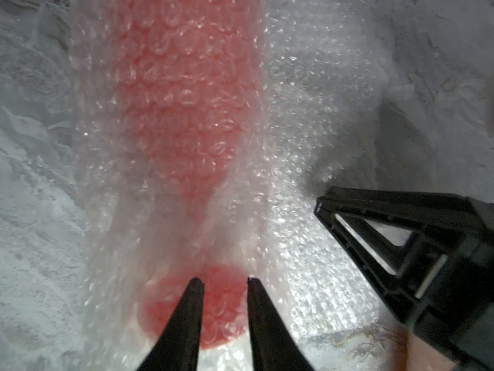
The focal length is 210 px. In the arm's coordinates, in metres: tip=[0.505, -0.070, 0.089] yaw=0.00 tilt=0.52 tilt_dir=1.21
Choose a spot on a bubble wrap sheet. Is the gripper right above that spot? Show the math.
Bubble wrap sheet: pixel (325, 275)
Where the gripper would land: (209, 245)
Offset right in the picture ≈ 0.104 m
Offset up in the picture ≈ -0.032 m
Picture right, in the arm's axes = (cos(yaw), sin(yaw)) = (cos(0.00), sin(0.00)) = (1.000, 0.000)
Picture up, in the arm's axes = (-sin(yaw), cos(yaw)) = (0.000, 1.000)
Move = offset right × picture right + offset up × picture up = 0.104 × (1.000, 0.000) + (-0.032) × (0.000, 1.000) = (0.104, -0.032) m
Target = tip + move = (0.505, -0.070) + (0.104, -0.032) = (0.609, -0.102) m
Distance to move = √(0.104² + (-0.032)²) = 0.109 m
Lined up (within 0.02 m)? 0.109 ≥ 0.02, so no
